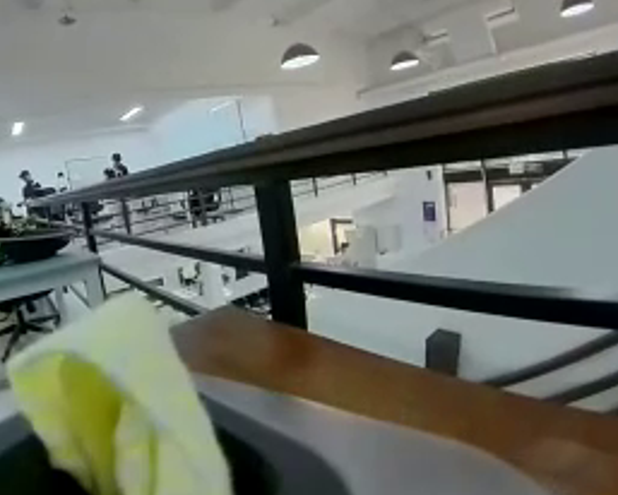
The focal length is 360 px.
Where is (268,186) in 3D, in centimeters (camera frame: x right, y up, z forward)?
(-6.9, 10.9, 67.2)

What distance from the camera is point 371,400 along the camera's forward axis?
1.334ft

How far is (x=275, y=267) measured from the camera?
714 mm

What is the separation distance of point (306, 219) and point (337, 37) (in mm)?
3610

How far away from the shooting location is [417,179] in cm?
887.2

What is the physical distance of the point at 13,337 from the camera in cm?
199.3

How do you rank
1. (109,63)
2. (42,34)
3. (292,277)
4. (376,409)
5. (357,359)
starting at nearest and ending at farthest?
(376,409) < (357,359) < (292,277) < (42,34) < (109,63)

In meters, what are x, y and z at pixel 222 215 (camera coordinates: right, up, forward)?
(-1.463, 0.552, 6.367)

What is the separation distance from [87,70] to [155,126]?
168.1 centimetres

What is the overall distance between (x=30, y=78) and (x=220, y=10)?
318.7cm

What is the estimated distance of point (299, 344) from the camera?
0.538 meters

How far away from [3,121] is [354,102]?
645.6cm

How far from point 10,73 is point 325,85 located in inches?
217.49

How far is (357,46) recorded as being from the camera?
7234 millimetres

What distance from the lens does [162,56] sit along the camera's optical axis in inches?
179.03

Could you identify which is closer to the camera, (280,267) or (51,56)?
(280,267)

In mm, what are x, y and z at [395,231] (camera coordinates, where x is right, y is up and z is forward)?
(1987, 335, 9136)

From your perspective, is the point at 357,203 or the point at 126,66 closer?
the point at 126,66

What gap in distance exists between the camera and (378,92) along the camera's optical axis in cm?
726.2

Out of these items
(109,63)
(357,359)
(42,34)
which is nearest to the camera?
(357,359)

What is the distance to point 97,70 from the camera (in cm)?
391.9

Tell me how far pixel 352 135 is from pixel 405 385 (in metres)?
0.312

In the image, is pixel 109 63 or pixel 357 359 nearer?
pixel 357 359
